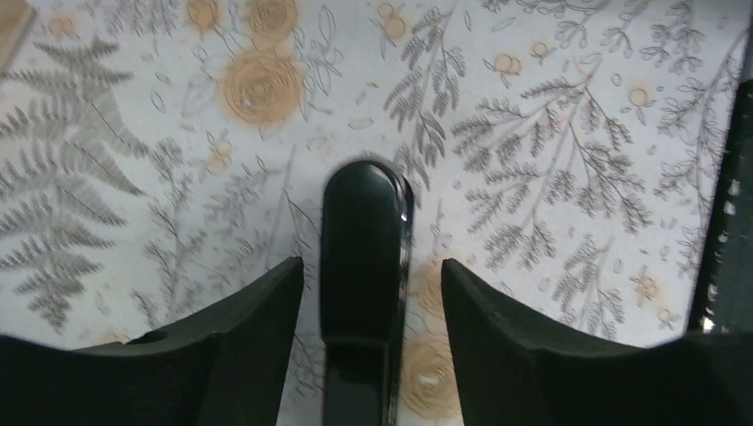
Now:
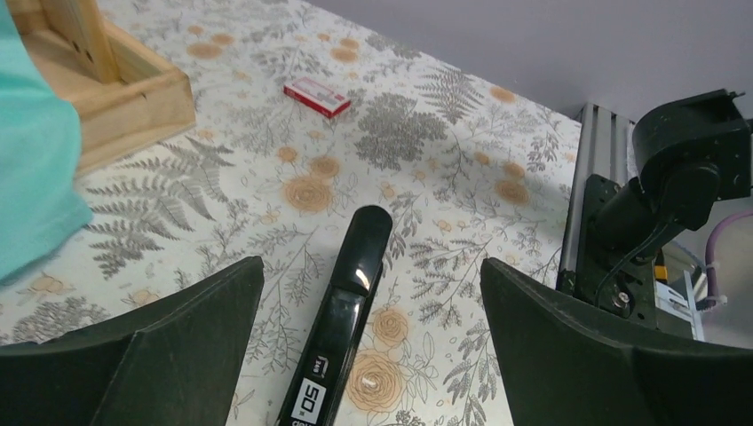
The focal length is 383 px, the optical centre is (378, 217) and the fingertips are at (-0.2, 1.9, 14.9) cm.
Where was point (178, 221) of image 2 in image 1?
[97, 213]
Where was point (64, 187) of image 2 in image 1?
out of view
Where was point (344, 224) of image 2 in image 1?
[333, 133]
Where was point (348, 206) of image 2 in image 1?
[332, 87]
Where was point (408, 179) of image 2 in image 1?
out of view
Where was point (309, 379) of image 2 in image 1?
out of view
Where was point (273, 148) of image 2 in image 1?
[175, 10]
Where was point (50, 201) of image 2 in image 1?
out of view
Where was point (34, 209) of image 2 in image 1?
out of view
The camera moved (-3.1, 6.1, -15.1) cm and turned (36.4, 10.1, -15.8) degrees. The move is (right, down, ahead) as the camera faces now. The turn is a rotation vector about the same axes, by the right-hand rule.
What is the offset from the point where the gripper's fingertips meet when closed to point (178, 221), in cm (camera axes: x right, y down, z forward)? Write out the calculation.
Same point in image 1: (97, 213)
Lens distortion: small
Corrected for the turn = (97, 213) rotated by (-36.4, -10.1, 15.8) degrees = (-108, 386)
Parallax in x = -108 - 178 = -286 px
Pixels from centre = -108 - 378 = -486 px
Depth = (focal length × move right - pixels from centre × move ahead) / parallax = (383 × (-3.1) - (-486) × (-15.1)) / (-286) = (-1187.3 - 7338.6) / (-286) = -8525.9 / (-286) = 29.8 cm
Right of the camera = (x - centre x) × depth / focal length = (178 - 378) × 29.8 / 383 = -15.6 cm
Down from the camera = (y - centre y) × depth / focal length = (221 - 217) × 29.8 / 383 = 0.3 cm
From the fingertips = (right, down, depth) - fingertips = (-15.6, 0.3, 29.8) - (-0.2, 1.9, 14.9) = (-15.4, -1.6, 14.9) cm
Is that point where the fingertips would close? no
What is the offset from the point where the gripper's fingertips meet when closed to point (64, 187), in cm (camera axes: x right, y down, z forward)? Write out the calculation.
Same point in image 1: out of view, so can't triangulate
Depth ≈ 25.7 cm
Right of the camera ≈ -21.4 cm
Down from the camera ≈ -2.0 cm
From the fingertips = (right, down, depth) - fingertips = (-21.4, -2.0, 25.7) - (-0.2, 1.9, 14.9) = (-21.2, -3.9, 10.8) cm
Is that point where the fingertips would close? no
